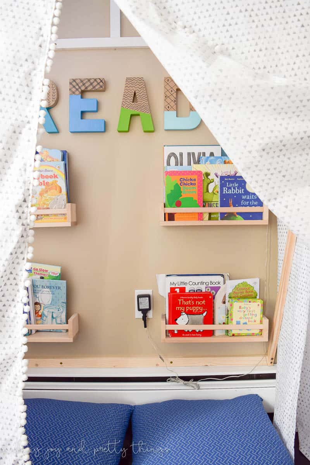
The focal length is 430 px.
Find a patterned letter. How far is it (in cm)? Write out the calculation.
Location: (84, 105)
Opposite edges: (84, 79), (84, 132)
Span in the image = 132 - 79 = 53 px
Physical span ≈ 19.9 cm
Depth = focal length × physical span / span in the image = 430 × 19.9 / 53 = 161.5 cm
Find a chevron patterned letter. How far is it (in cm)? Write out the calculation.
Location: (135, 106)
Opposite edges: (134, 77), (143, 131)
Span in the image = √((143 - 134)² + (131 - 77)²) = 55 px
Physical span ≈ 20.5 cm
Depth = focal length × physical span / span in the image = 430 × 20.5 / 55 = 160.3 cm
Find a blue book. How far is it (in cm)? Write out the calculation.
Location: (49, 302)
Opposite edges: (47, 279), (52, 330)
Span in the image = √((52 - 47)² + (330 - 279)²) = 51 px
Physical span ≈ 19.6 cm
Depth = focal length × physical span / span in the image = 430 × 19.6 / 51 = 165.3 cm
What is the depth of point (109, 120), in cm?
163.7
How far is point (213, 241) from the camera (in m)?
1.67
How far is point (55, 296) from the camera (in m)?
1.63
